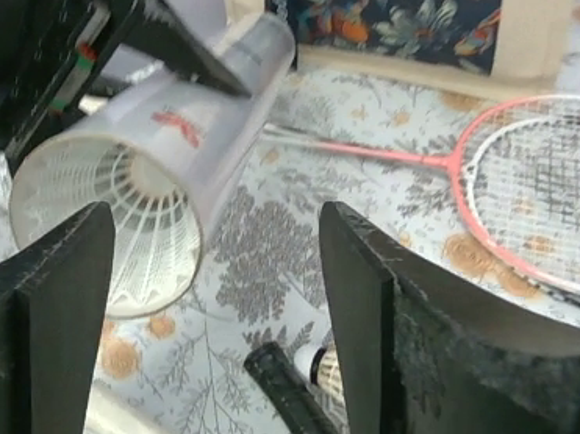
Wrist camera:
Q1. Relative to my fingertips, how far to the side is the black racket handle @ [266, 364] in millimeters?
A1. 35 mm right

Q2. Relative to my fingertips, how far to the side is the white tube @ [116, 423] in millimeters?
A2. 62 mm left

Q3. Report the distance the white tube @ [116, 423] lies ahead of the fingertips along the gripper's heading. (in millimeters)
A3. 30 mm

